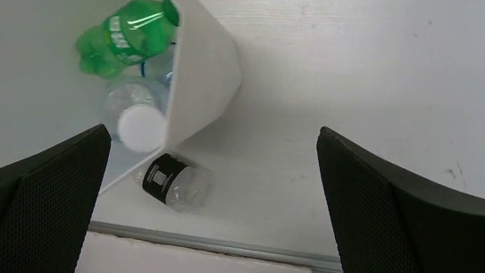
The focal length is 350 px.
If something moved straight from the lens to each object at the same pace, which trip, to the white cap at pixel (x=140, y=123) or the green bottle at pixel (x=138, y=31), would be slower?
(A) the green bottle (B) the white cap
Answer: (A)
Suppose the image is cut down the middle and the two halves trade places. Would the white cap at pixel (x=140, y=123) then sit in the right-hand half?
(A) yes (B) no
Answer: (A)
